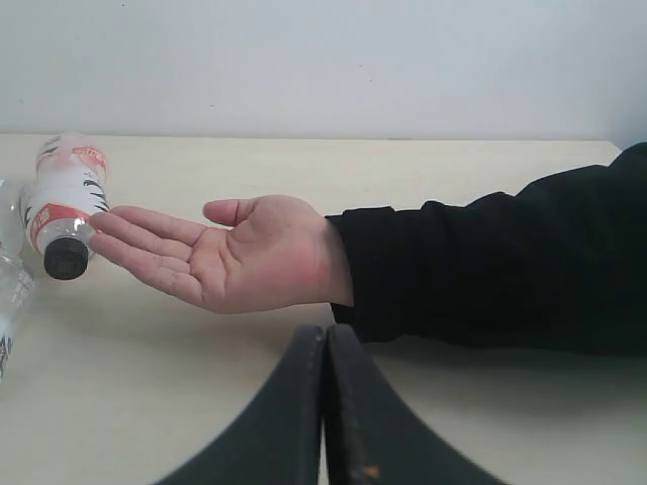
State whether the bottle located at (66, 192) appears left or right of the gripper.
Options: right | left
left

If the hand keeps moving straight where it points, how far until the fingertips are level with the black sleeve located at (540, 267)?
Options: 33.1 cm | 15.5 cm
15.5 cm

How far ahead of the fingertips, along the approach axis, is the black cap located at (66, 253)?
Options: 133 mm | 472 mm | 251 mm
251 mm

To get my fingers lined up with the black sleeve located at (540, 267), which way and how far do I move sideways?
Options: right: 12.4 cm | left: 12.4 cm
right: 12.4 cm

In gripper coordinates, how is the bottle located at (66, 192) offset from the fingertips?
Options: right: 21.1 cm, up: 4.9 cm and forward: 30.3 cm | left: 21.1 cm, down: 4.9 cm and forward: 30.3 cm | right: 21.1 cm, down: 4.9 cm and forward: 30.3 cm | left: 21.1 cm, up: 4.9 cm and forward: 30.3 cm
left: 21.1 cm, down: 4.9 cm and forward: 30.3 cm

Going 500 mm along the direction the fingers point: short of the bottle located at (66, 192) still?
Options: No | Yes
No

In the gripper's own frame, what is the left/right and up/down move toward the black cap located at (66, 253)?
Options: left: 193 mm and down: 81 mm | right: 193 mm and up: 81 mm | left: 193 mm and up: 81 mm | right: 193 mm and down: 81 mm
left: 193 mm and down: 81 mm

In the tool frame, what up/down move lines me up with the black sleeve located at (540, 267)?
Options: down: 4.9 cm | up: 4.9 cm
down: 4.9 cm

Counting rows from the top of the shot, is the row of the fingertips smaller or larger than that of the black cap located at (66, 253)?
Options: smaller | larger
larger

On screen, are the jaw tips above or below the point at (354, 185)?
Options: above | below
below

